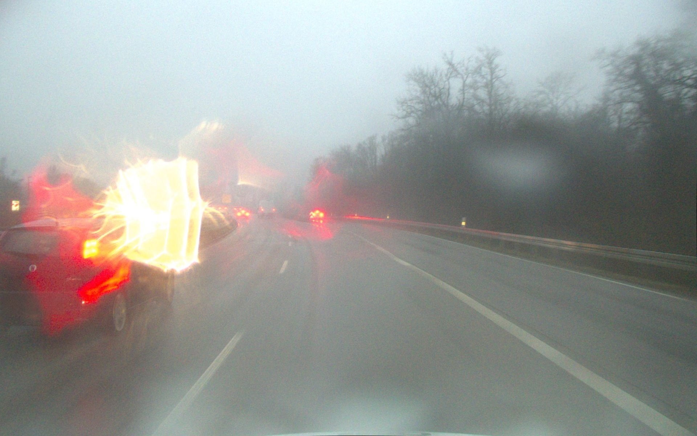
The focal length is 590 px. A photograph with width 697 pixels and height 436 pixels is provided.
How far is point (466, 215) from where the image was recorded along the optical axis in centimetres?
3384

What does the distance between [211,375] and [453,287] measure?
24.5 feet

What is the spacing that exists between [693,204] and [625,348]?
14524mm

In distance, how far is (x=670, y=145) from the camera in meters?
20.5

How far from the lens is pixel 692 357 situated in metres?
6.59

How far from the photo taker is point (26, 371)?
5.51 meters

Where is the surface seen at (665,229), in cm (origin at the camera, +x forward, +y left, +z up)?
(2038, -1082, -50)

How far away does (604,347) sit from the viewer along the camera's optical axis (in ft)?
22.8

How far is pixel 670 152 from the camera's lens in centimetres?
2044

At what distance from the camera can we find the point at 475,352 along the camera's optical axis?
667cm

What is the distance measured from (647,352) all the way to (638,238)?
16.8 metres

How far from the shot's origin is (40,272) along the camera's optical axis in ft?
18.8

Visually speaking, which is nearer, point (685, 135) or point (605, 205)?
point (685, 135)

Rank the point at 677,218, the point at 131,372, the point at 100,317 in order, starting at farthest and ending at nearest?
1. the point at 677,218
2. the point at 100,317
3. the point at 131,372

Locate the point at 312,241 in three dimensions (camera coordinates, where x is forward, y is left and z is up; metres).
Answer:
(73.90, 5.33, -3.20)

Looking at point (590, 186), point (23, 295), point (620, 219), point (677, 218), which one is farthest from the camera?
point (590, 186)

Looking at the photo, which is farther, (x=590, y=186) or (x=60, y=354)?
(x=590, y=186)

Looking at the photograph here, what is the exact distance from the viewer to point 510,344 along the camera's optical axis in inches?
276

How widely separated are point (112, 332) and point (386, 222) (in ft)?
180

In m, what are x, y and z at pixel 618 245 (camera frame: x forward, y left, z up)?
(23.51, -10.58, -1.17)

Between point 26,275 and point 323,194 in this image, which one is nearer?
point 26,275

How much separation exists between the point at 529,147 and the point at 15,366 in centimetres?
3249

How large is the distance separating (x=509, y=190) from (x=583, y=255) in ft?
30.3
